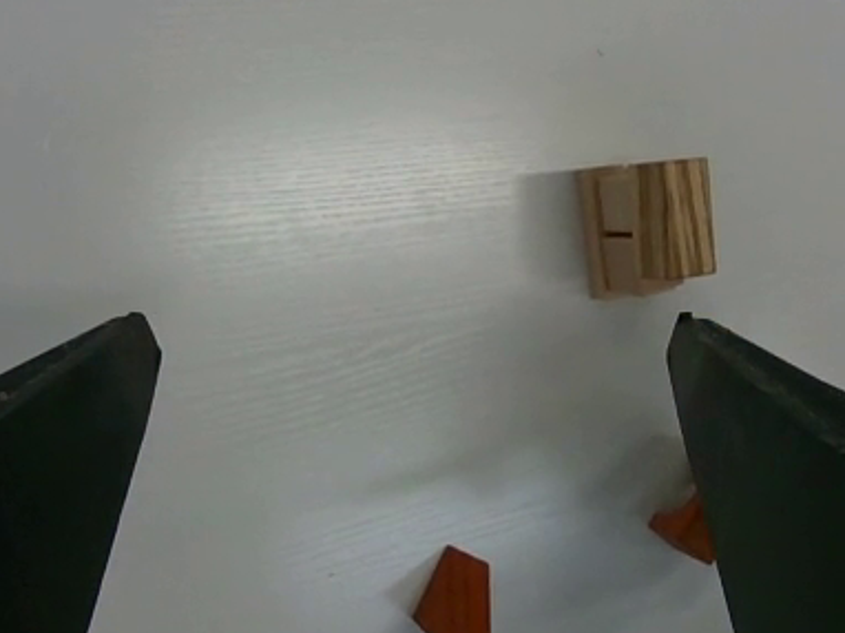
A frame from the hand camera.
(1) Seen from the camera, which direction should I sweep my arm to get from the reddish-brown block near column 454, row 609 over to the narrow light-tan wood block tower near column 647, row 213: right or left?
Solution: Right
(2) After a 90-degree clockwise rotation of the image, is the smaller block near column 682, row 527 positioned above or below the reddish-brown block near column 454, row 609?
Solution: Below
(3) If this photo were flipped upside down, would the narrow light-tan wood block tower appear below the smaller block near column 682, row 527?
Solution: Yes
